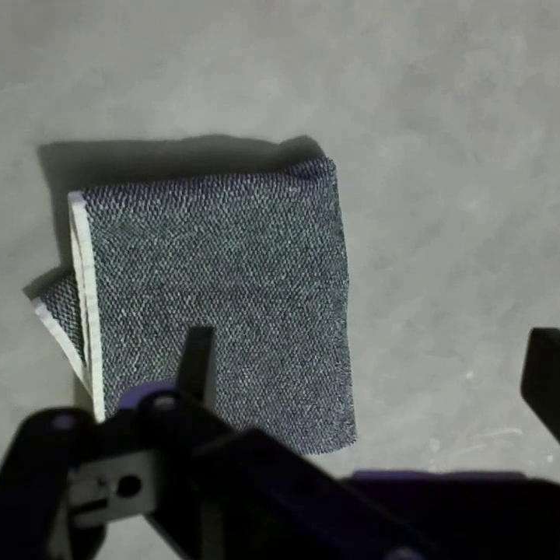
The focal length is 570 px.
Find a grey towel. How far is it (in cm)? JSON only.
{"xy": [213, 251], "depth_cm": 39.6}
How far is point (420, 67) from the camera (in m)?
0.42
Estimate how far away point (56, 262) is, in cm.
39.5
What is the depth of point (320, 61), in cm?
39.7
